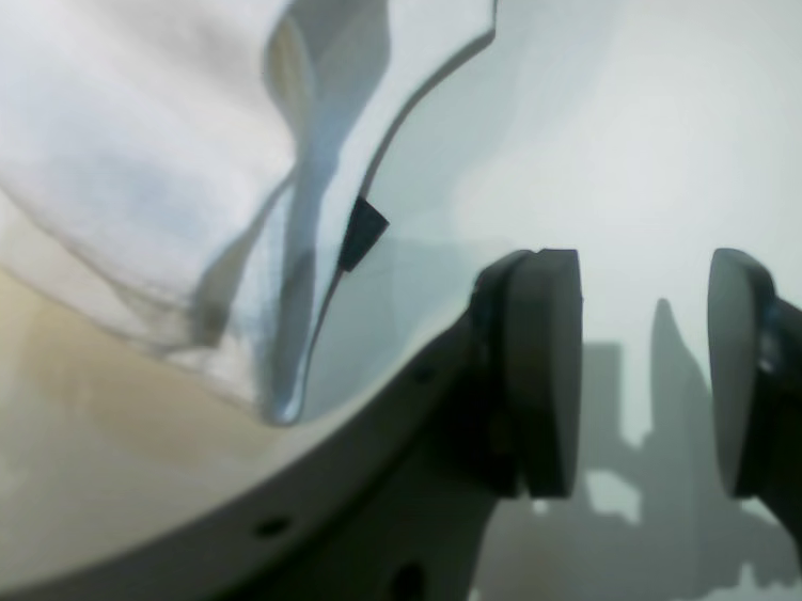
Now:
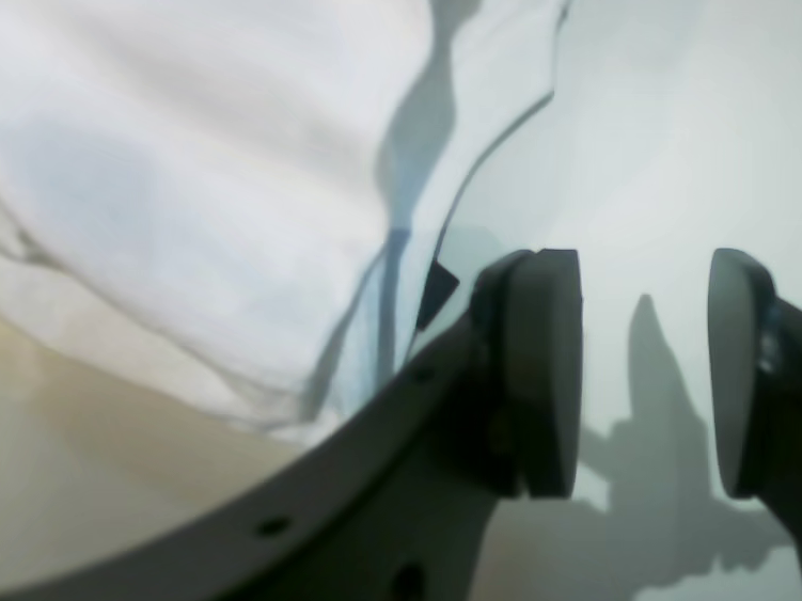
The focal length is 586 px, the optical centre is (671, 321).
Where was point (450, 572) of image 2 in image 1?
on the gripper
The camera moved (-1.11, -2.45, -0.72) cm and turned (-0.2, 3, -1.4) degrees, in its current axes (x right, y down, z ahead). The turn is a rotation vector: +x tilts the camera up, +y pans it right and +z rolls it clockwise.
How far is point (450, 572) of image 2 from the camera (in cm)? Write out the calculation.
Same point in image 1: it moves with the camera, so can't triangulate
Estimated depth ~ 8.1 cm
